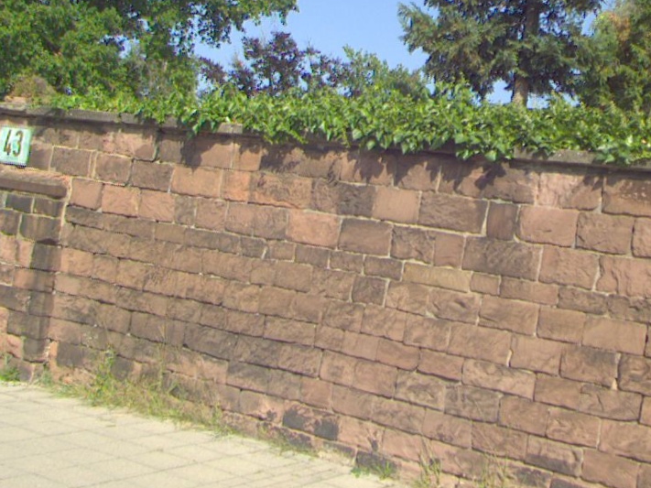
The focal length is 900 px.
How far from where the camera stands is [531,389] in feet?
16.4

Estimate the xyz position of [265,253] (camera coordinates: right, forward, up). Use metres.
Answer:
(-0.38, 6.05, -0.05)

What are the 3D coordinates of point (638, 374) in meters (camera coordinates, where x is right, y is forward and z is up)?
(1.66, 4.68, -0.66)

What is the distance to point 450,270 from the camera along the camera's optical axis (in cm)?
534

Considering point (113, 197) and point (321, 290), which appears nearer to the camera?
point (321, 290)

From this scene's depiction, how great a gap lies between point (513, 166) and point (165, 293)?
272 centimetres

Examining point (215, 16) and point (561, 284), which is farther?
point (215, 16)

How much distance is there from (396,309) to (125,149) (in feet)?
8.28

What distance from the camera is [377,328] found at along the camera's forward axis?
18.3 ft

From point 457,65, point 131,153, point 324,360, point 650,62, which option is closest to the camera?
point 324,360

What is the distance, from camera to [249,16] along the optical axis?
35.4m

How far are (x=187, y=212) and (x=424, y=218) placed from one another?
6.13 ft

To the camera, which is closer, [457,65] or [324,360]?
[324,360]

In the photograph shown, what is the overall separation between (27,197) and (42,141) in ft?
1.51

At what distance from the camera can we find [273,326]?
19.7ft

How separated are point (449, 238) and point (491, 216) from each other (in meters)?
0.28

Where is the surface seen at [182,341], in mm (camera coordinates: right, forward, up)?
(-988, 6417, -653)

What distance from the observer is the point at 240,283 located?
6181 mm

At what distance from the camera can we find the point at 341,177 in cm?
579

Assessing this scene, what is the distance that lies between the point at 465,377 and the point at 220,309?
73.7 inches

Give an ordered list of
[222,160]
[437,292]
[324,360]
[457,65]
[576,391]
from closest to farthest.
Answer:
[576,391], [437,292], [324,360], [222,160], [457,65]

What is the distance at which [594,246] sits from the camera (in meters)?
4.87

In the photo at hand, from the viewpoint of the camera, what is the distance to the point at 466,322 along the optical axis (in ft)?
17.3
